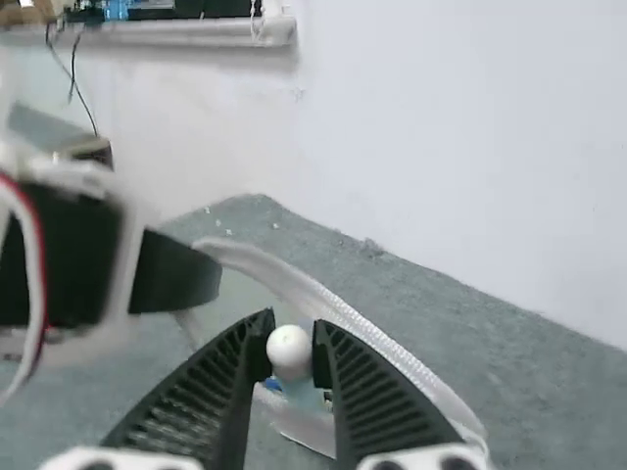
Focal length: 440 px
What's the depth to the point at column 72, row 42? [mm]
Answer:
approximately 969 mm
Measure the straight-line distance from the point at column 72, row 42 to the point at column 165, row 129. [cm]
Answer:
approximately 32.1 cm
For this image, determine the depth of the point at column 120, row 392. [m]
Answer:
approximately 0.397 m
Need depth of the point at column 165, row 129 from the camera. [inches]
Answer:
approximately 35.1 in
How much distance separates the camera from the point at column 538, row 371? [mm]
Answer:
approximately 433 mm
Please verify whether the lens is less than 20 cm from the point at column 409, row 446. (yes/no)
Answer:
yes
